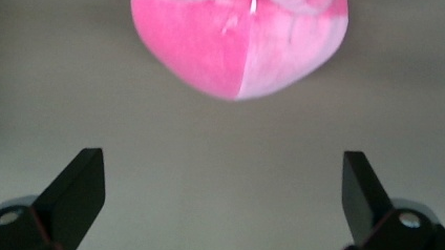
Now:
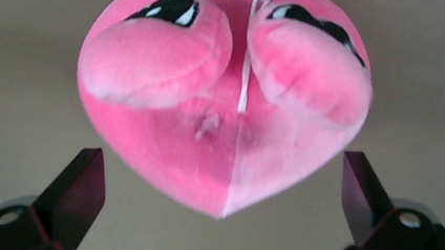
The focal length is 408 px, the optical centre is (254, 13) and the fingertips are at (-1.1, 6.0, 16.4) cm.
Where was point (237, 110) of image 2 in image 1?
[250, 11]
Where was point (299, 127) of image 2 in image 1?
[292, 24]
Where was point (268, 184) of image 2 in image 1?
[271, 67]
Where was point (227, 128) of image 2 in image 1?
[243, 25]
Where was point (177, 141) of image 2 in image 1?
[209, 37]
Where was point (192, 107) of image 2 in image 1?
[219, 11]
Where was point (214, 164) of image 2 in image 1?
[234, 52]
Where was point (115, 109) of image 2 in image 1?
[164, 18]
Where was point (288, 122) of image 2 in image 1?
[284, 20]
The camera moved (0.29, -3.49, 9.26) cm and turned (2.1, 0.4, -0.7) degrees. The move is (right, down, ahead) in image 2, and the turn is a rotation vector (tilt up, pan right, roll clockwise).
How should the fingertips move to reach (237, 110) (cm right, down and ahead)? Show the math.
In image 1: (250, 11)
Lens distortion: small
With the camera's turn undone = (250, 11) rotated by (-2.1, -0.4, 0.7) degrees = (247, 26)
Disparity in y = 26 - 110 = -84 px
Pixels from centre = 26 - 13 = 13 px
Depth = (focal length × move down - pixels from centre × move ahead) / disparity = (408 × (-3.49) - 13 × 9.26) / (-84) = (-1423.92 - 120.38) / (-84) = -1544.3 / (-84) = 18.4 cm
Right of the camera = (x - centre x) × depth / focal length = (237 - 254) × 18.4 / 408 = -0.8 cm
Down from the camera = (y - centre y) × depth / focal length = (110 - 13) × 18.4 / 408 = 4.4 cm
From the fingertips = (right, down, depth) - fingertips = (-0.8, 4.4, 18.4) - (-1.1, 6.0, 16.4) = (0.3, -1.6, 2.0) cm
Between the fingers? no
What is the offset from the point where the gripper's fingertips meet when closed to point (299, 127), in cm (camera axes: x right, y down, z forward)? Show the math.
In image 1: (292, 24)
Lens distortion: small
With the camera's turn undone = (292, 24) rotated by (-2.1, -0.4, 0.7) degrees = (289, 39)
Disparity in y = 39 - 127 = -88 px
Pixels from centre = 39 - 13 = 26 px
Depth = (focal length × move down - pixels from centre × move ahead) / disparity = (408 × (-3.49) - 26 × 9.26) / (-88) = (-1423.92 - 240.76) / (-88) = -1664.68 / (-88) = 18.9 cm
Right of the camera = (x - centre x) × depth / focal length = (299 - 254) × 18.9 / 408 = 2.1 cm
Down from the camera = (y - centre y) × depth / focal length = (127 - 13) × 18.9 / 408 = 5.3 cm
From the fingertips = (right, down, depth) - fingertips = (2.1, 5.3, 18.9) - (-1.1, 6.0, 16.4) = (3.2, -0.7, 2.5) cm
Between the fingers? no
